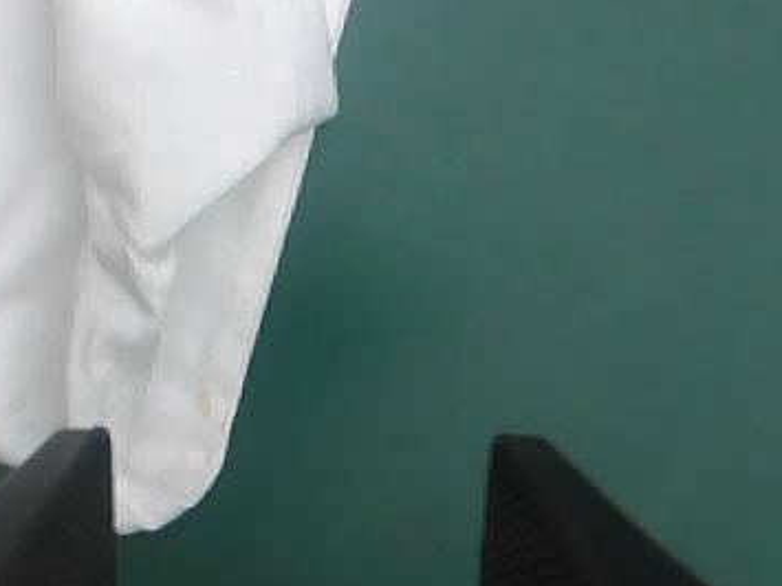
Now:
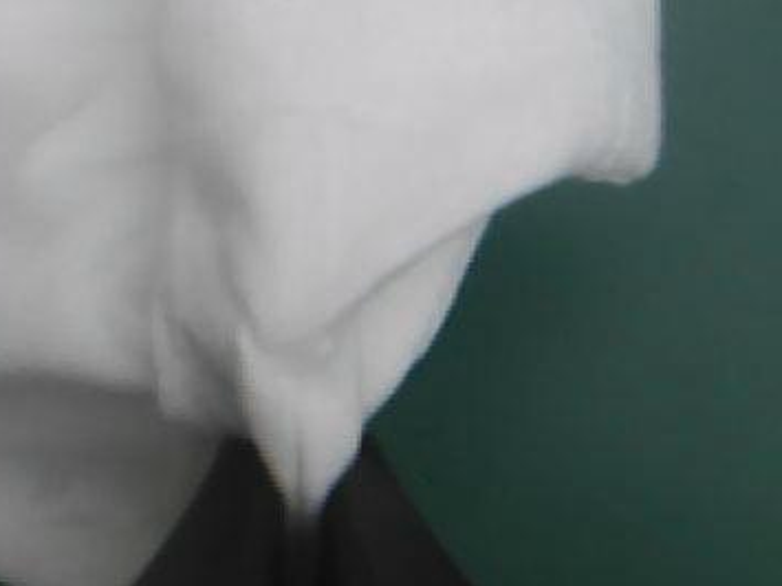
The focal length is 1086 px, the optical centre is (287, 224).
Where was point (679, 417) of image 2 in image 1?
[447, 347]
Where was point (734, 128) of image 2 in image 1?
[463, 107]
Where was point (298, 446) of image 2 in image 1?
moved
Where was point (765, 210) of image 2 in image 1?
[493, 171]
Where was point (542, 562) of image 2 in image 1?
[349, 486]
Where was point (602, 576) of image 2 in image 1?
[399, 492]
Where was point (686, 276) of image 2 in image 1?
[439, 229]
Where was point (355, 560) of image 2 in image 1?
on the gripper
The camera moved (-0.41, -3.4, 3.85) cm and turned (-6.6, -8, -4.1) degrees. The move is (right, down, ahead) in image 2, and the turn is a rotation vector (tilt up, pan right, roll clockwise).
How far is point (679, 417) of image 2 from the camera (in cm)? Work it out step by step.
In image 1: (447, 347)
Lens distortion: small
With the camera's turn undone = (447, 347) rotated by (6.6, 8, 4.1) degrees = (599, 240)
Parallax in y = 240 − 417 = -177 px
Pixels from centre = 240 − 224 = 16 px
Depth = (focal length × move down − pixels from centre × move ahead) ÷ parallax = (1086 × (-3.4) − 16 × 3.85) ÷ (-177) = (-3692.4 − 61.6) ÷ (-177) = -3754 ÷ (-177) = 21.2 cm
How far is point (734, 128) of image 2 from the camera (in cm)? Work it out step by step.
In image 1: (463, 107)
Lens distortion: small
With the camera's turn undone = (463, 107) rotated by (6.6, 8, 4.1) degrees = (641, -9)
Parallax in y = -9 − 128 = -137 px
Pixels from centre = -9 − 224 = -233 px
Depth = (focal length × move down − pixels from centre × move ahead) ÷ parallax = (1086 × (-3.4) − (-233) × 3.85) ÷ (-137) = (-3692.4 − (-897.05)) ÷ (-137) = -2795.35 ÷ (-137) = 20.4 cm
